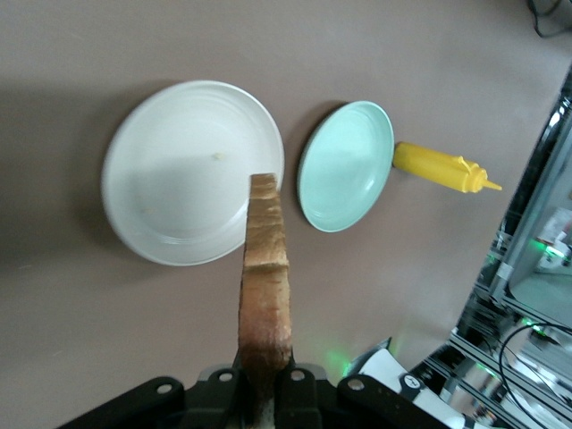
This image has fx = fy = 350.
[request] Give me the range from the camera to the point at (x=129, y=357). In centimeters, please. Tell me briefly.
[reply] Looking through the camera, the point at (x=129, y=357) is about 41.9 centimeters away.
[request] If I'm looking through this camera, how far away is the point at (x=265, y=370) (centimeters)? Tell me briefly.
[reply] In camera coordinates, the point at (x=265, y=370) has a depth of 11.6 centimeters.
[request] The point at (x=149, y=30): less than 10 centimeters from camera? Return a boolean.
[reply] false
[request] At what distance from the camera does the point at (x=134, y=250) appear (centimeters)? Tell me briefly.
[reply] The camera is separated from the point at (x=134, y=250) by 37.1 centimeters.
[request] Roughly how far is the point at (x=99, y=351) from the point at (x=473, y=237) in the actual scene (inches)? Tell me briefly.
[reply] The real-world distance between the point at (x=99, y=351) and the point at (x=473, y=237) is approximately 44.1 inches.
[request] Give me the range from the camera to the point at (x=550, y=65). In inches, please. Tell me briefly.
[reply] Relative to the camera, the point at (x=550, y=65) sits at a depth of 38.7 inches.
